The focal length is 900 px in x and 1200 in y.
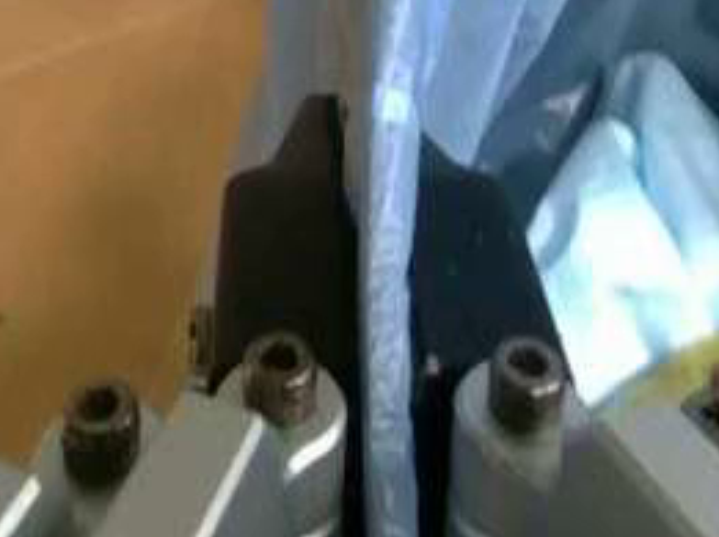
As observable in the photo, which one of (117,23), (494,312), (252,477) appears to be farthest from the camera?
(117,23)

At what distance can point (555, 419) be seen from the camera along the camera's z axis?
3.48 inches

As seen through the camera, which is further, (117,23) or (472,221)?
(117,23)

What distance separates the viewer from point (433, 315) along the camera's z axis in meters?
0.100

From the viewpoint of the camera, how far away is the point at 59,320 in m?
0.410

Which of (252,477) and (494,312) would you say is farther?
(494,312)

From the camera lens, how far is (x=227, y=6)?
1.566 feet

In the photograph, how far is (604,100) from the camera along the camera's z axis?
242 millimetres

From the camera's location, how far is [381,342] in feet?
0.321

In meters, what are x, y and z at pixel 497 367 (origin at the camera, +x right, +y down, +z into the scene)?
(0.013, 0.007, 0.089)

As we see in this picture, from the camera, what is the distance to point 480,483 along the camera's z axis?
0.289ft

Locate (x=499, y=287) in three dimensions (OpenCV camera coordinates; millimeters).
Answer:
(16, 1, 104)

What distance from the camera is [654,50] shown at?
0.799 ft

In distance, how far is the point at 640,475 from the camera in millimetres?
76

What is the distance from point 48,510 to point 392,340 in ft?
0.123

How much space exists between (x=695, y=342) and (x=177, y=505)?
0.158 metres

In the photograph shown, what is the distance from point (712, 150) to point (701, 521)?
17.8cm

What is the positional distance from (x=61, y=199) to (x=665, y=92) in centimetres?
29.7

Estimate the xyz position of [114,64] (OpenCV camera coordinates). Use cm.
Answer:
(-13.0, -8.1, 45.7)

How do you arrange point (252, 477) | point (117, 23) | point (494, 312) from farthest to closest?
1. point (117, 23)
2. point (494, 312)
3. point (252, 477)

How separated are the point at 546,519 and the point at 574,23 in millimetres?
157

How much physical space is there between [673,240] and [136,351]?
0.868 ft

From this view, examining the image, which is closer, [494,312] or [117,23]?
[494,312]
